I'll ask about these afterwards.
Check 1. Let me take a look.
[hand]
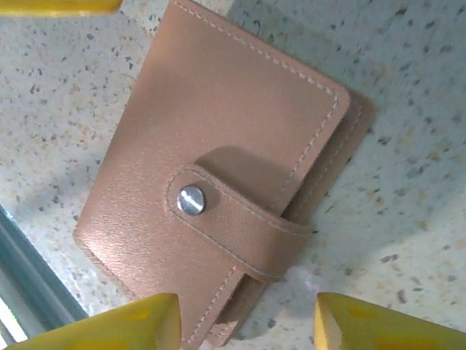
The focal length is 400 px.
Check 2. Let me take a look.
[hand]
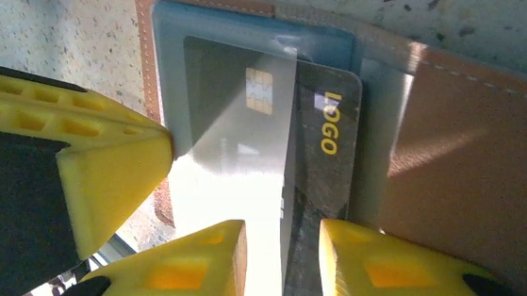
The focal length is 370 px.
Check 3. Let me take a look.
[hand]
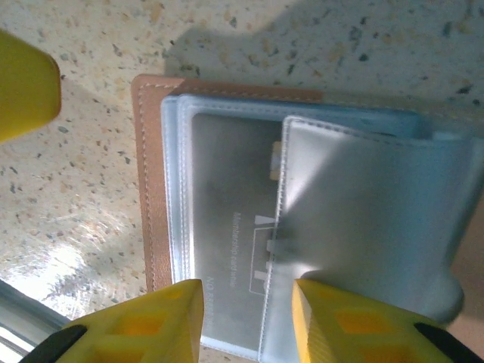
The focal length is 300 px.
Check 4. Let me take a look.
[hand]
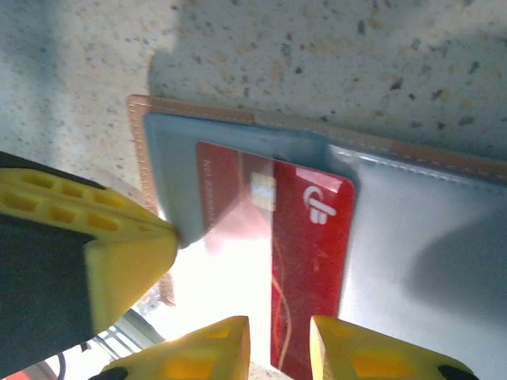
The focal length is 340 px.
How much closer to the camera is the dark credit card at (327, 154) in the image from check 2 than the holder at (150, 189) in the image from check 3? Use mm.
27 millimetres

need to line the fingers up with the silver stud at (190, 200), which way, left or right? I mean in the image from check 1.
Left

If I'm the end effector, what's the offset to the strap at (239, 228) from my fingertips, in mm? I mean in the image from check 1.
2 millimetres to the left; 3 millimetres up; 31 millimetres forward

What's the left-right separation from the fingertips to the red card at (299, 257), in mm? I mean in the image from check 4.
6 millimetres to the right

